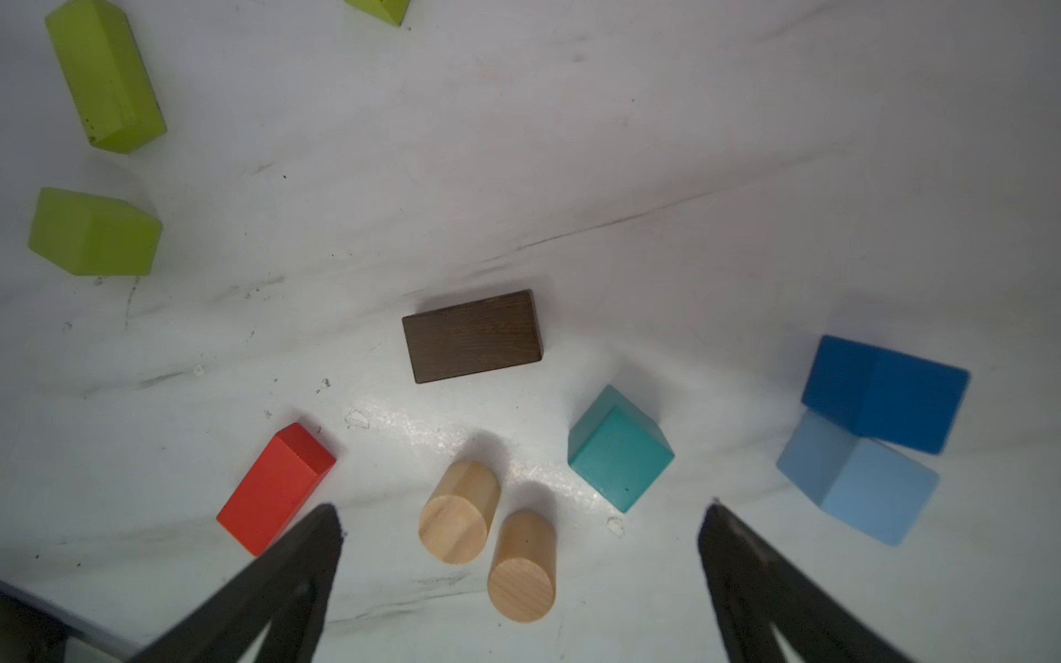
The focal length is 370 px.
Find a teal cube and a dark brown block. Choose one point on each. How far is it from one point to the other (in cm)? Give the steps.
Teal cube: pixel (620, 448), depth ≈ 14.5 cm
Dark brown block: pixel (471, 335), depth ≈ 16.5 cm
Offset in the image plane ≈ 7.3 cm
Depth offset = 16.5 - 14.5 = 2.0 cm
Distance = sqrt(offset in the image plane^2 + depth offset^2) = sqrt(7.3^2 + 2.0^2) = 7.6 cm
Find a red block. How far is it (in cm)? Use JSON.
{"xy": [274, 487], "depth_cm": 18.6}
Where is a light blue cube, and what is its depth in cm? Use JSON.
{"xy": [857, 479], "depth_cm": 13.3}
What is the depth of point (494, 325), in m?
0.163
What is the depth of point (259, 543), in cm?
18.9
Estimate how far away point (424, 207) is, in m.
0.177
